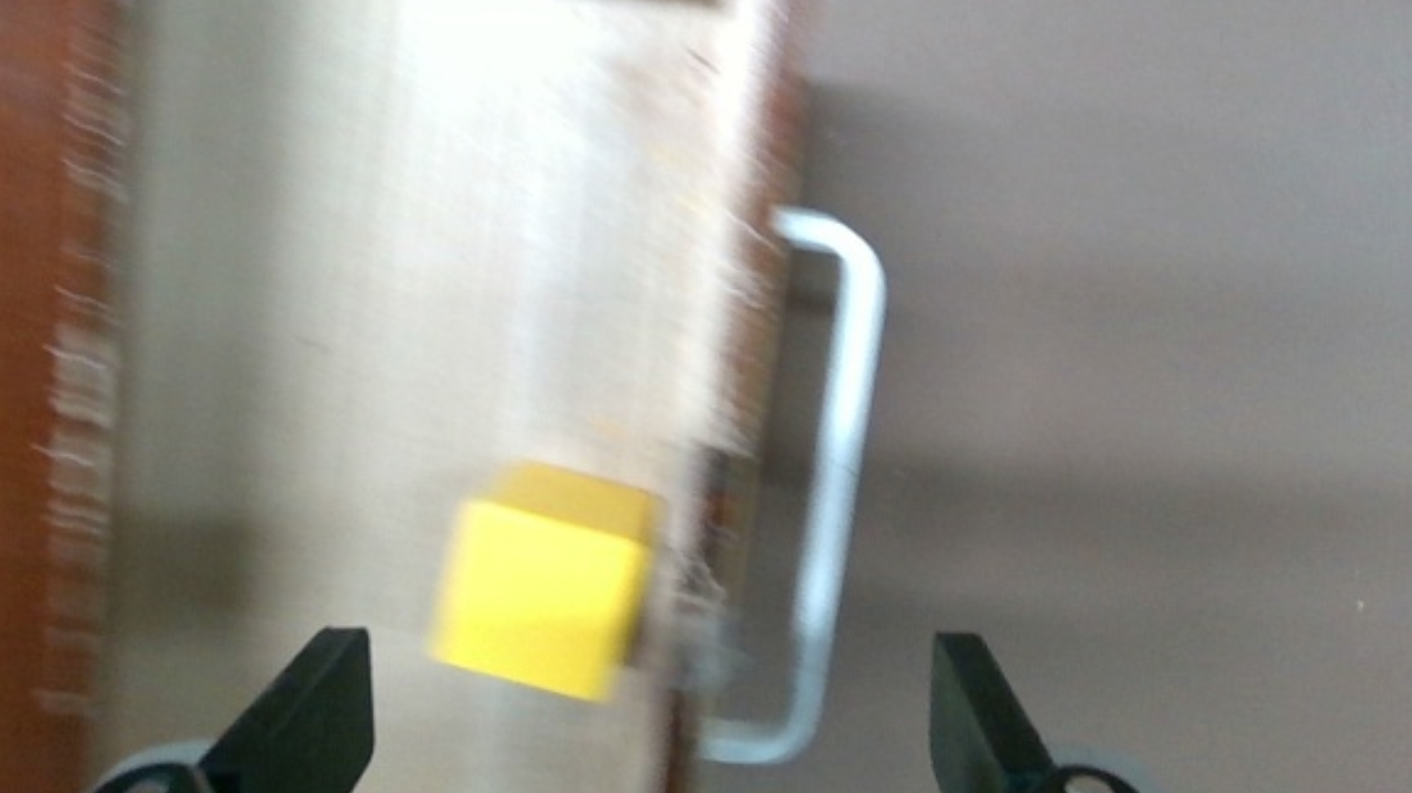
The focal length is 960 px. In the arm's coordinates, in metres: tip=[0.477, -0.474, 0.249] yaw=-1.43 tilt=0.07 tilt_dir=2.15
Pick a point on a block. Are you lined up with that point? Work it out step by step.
Block: pixel (543, 583)
Going straight down, the gripper lands at: (699, 494)
Error right in the picture ≈ -0.042 m
Error up in the picture ≈ -0.022 m
Picture right, in the arm's axes = (cos(yaw), sin(yaw)) = (cos(-1.43), sin(-1.43)) = (0.140, -0.990)
Picture up, in the arm's axes = (-sin(yaw), cos(yaw)) = (0.990, 0.140)
Move = error right × picture right + error up × picture up = -0.042 × (0.140, -0.990) + (-0.022) × (0.990, 0.140) = (-0.028, 0.038) m
Target = tip + move = (0.477, -0.474) + (-0.028, 0.038) = (0.449, -0.436) m
Length of the move = √((-0.028)² + 0.038²) = 0.047 m
Lined up (within 0.02 m)? 0.047 ≥ 0.02, so no
